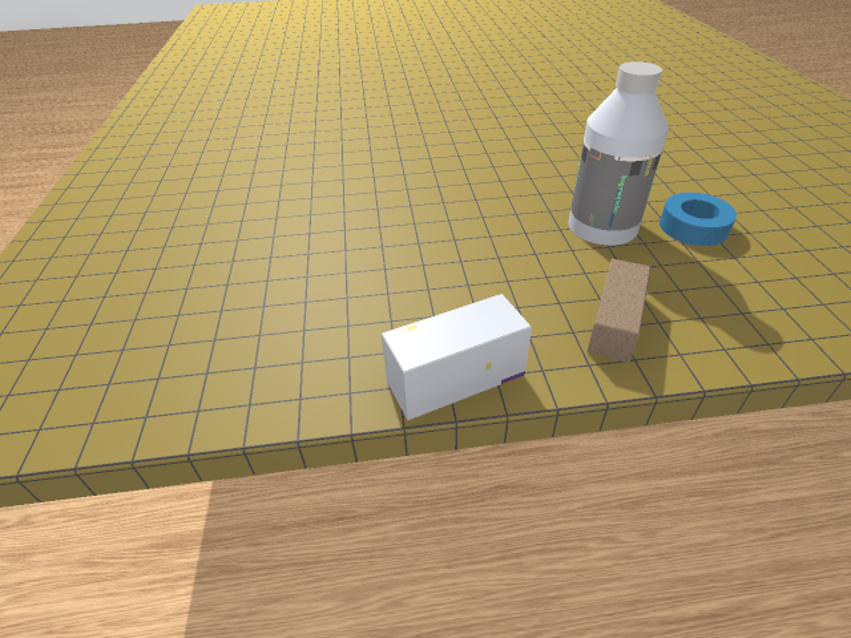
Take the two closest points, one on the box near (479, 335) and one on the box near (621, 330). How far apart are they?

5.0 centimetres

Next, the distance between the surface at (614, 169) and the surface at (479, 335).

19.7 centimetres

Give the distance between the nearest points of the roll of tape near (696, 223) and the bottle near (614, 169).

2.0 centimetres

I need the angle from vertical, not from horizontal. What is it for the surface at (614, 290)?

90 deg

